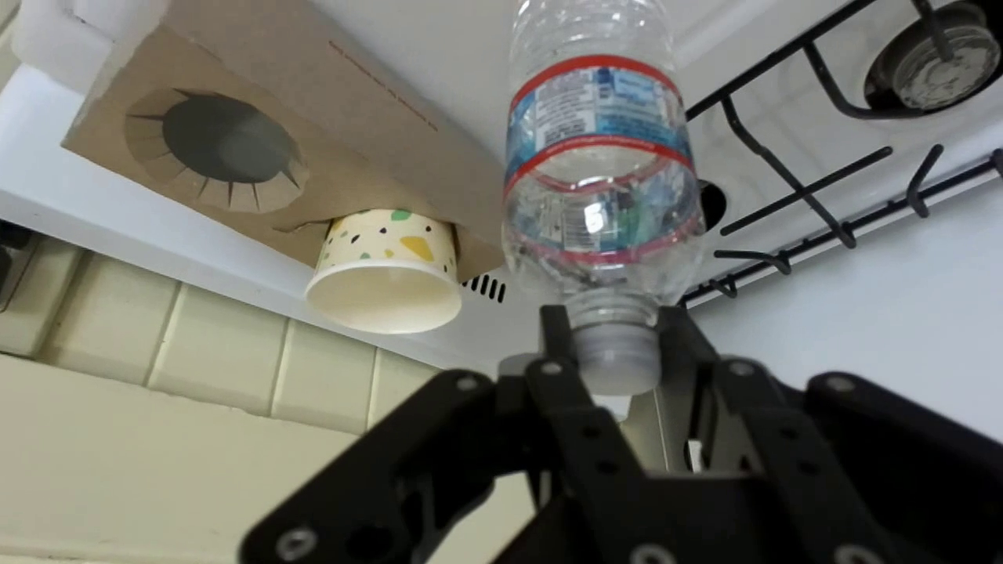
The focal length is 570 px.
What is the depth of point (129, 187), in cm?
36.7
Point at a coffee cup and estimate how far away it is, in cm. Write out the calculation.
Pixel: (389, 243)
Edge pixels: (314, 271), (458, 271)
Size in pixels = 458 − 314 = 144 px
True size ≈ 7.8 cm
Distance = focal length × true size ÷ size in pixels = 570 × 7.8 ÷ 144 = 30.9 cm
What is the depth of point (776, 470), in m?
0.088
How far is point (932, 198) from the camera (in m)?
0.484
